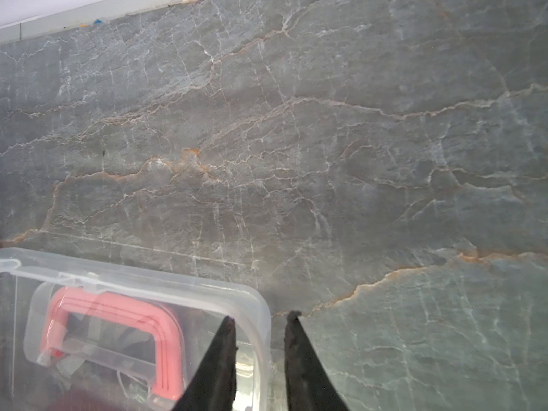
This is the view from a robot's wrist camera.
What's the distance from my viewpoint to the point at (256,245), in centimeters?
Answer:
14.6 cm
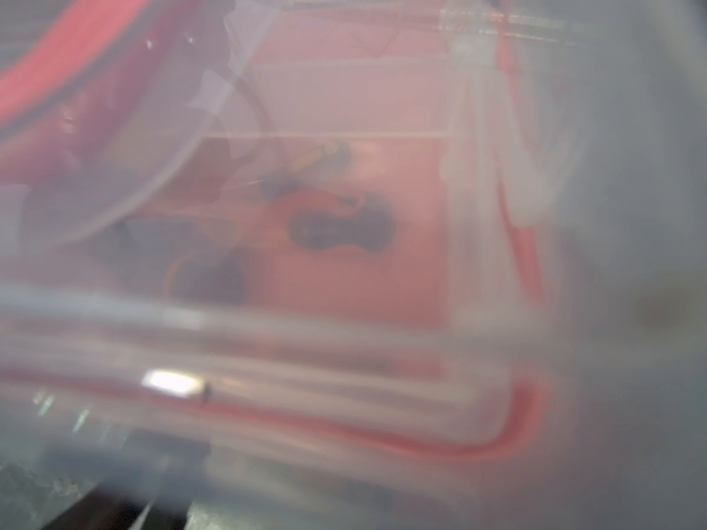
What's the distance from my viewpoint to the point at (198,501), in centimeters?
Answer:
13.7 cm
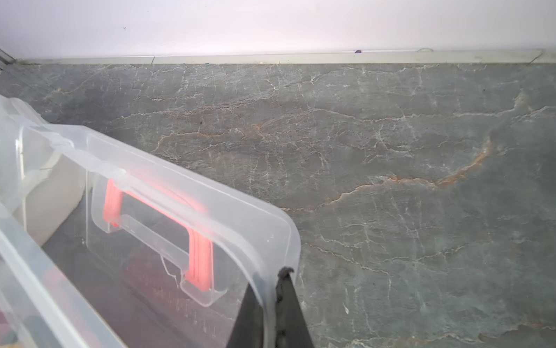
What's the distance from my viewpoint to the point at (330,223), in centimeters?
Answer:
25.0 cm
